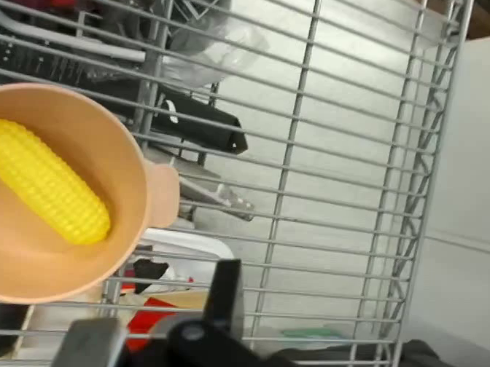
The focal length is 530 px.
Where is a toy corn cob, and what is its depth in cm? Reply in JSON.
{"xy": [21, 159], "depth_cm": 29.5}
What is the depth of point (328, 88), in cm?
111.9
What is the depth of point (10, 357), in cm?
67.2
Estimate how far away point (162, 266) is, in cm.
75.0
